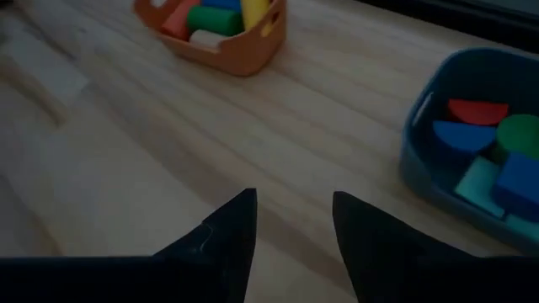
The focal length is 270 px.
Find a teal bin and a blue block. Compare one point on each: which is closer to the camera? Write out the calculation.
Teal bin: pixel (491, 75), depth ≈ 19.0 cm
Blue block: pixel (515, 192), depth ≈ 15.6 cm
Depths: 15.6 < 19.0
Closer: blue block
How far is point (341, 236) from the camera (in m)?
0.095
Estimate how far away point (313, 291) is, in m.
0.190
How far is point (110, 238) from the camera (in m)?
0.236
